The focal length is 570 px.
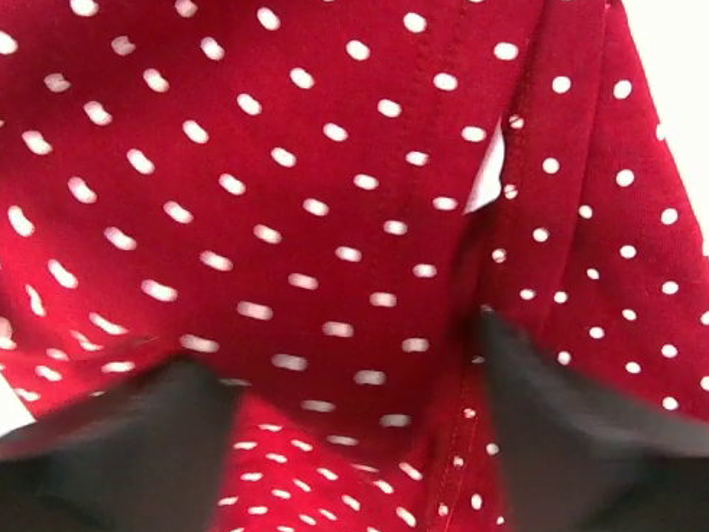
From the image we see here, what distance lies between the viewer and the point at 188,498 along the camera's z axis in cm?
10.3

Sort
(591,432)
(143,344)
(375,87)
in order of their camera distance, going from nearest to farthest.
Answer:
1. (591,432)
2. (375,87)
3. (143,344)

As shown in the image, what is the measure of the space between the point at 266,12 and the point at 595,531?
0.096m

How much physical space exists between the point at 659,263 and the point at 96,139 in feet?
0.409

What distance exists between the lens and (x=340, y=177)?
0.115m

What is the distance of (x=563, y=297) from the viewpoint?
5.45 inches

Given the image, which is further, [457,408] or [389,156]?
[457,408]

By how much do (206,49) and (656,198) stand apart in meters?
0.099

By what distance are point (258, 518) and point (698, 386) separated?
0.129 meters

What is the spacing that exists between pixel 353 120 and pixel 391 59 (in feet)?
0.044

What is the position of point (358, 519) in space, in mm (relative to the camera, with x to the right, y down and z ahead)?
(1, 75, 171)

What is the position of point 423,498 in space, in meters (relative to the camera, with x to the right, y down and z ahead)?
(0.019, 0.065, 0.161)

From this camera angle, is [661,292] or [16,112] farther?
[661,292]

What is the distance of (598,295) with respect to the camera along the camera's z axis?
0.448ft

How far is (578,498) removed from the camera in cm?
7.0

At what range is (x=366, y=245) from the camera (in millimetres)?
121

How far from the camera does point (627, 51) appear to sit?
113 mm

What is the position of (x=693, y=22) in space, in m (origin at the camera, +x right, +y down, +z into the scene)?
(0.067, -0.048, 0.108)

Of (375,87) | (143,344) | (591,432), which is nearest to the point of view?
(591,432)

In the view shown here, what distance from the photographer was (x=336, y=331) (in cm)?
12.8

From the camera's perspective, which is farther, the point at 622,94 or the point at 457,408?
the point at 457,408

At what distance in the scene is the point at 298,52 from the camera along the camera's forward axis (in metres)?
0.105

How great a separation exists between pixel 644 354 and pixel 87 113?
137 mm
